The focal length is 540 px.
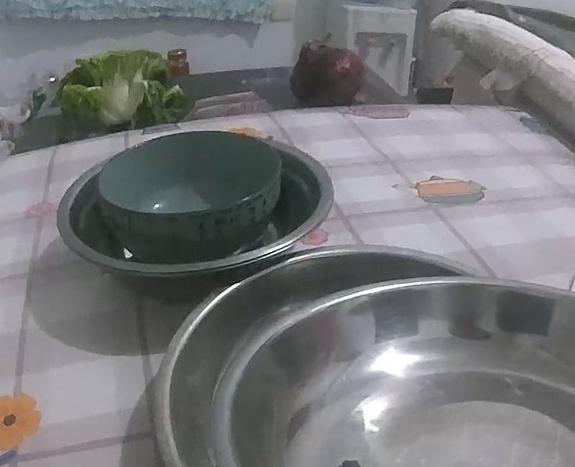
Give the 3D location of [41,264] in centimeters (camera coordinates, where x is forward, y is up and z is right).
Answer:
(35.0, -1.6, -17.2)

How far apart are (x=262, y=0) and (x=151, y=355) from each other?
6.454 ft

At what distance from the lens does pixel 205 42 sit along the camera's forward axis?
2.05 m

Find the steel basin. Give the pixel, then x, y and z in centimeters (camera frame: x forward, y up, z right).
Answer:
(492, 405), at (19.7, -6.6, 8.3)

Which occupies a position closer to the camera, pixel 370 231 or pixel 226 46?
pixel 370 231

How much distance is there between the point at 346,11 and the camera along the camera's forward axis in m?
1.85

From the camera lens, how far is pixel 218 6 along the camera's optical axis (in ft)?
6.42

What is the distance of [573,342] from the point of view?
0.21 meters

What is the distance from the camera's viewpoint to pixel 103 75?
25.78 inches

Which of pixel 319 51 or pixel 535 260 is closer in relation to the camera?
pixel 535 260

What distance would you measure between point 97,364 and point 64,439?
0.05 meters

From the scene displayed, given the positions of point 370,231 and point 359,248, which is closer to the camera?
point 359,248

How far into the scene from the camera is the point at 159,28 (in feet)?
6.48

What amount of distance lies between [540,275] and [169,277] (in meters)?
0.25

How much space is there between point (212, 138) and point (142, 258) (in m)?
0.12

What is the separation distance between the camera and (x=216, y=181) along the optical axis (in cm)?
37.8

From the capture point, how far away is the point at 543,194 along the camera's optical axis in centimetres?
44.2

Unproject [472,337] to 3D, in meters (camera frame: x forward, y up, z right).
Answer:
(0.217, -0.042, 0.079)

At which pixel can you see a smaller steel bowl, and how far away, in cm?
(304, 203), 33.6 cm

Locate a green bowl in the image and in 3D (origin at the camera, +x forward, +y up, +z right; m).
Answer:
(189, 195), at (0.384, 0.028, -0.070)
